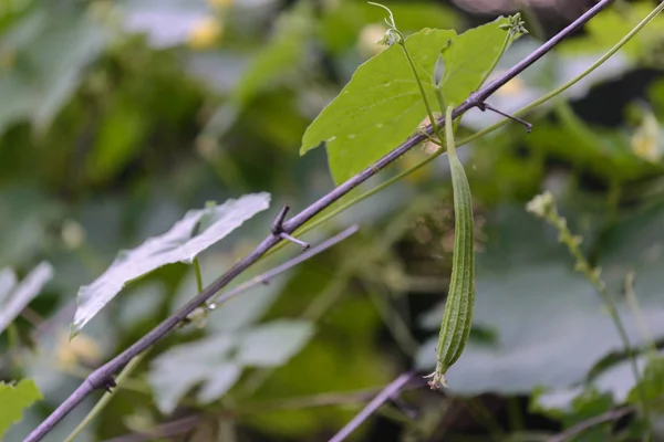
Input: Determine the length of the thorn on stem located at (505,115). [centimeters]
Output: 3.6 centimetres
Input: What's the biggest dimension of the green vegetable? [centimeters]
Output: 15.5 centimetres
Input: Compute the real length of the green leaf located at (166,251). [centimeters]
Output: 15.6 centimetres
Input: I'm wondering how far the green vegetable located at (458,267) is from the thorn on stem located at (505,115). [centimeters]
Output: 11.7 centimetres
